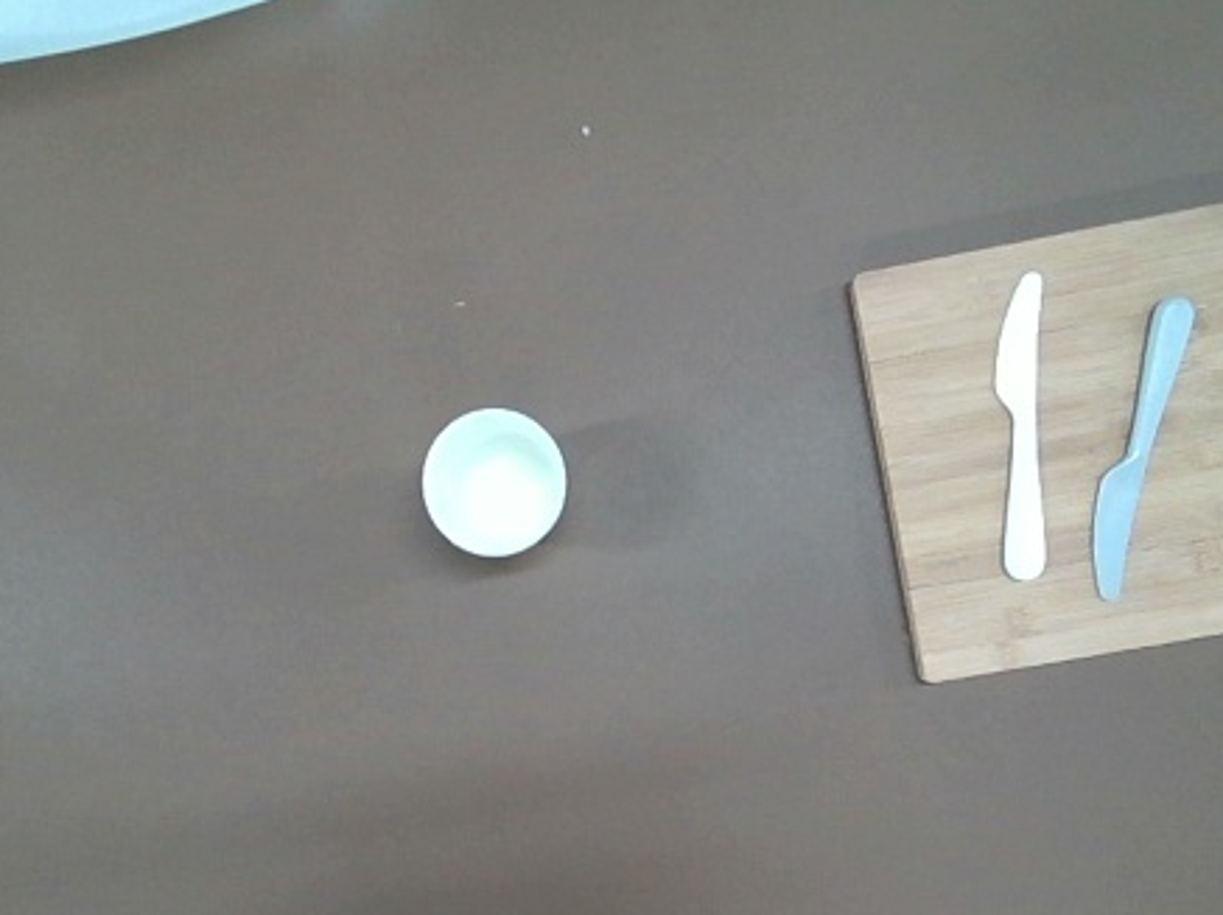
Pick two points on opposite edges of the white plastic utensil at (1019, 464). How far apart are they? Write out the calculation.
Real span ≈ 16.6 cm
Edge pixels: (1018, 286), (1021, 580)
Span in pixels = sqrt((1021 - 1018)^2 + (580 - 286)^2) = 294 px
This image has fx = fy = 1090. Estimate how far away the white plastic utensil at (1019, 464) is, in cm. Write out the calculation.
Distance = focal length * real span / span in pixels = 1090 * 16.6 / 294 = 61.5 cm
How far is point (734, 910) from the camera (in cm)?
63.9
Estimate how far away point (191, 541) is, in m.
0.66
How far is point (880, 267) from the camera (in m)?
0.63
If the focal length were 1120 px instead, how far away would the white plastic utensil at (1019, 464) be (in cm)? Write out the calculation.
Distance = focal length * real span / span in pixels = 1120 * 16.6 / 294 = 63.2 cm
